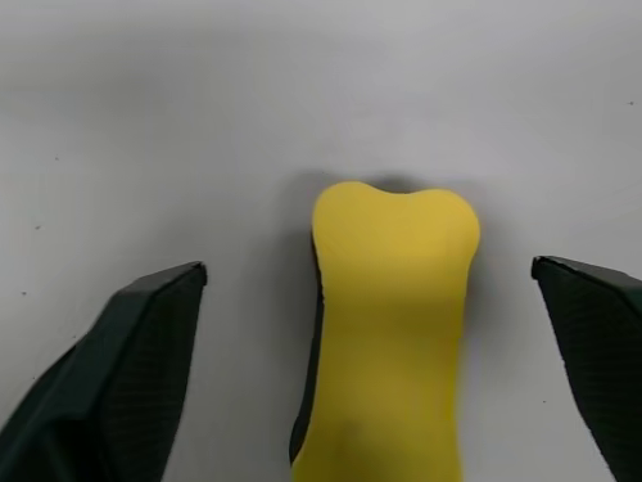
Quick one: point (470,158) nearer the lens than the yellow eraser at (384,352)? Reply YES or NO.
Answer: NO
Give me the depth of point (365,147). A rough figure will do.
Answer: 149 mm
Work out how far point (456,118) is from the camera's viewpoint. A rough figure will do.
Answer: 152 mm
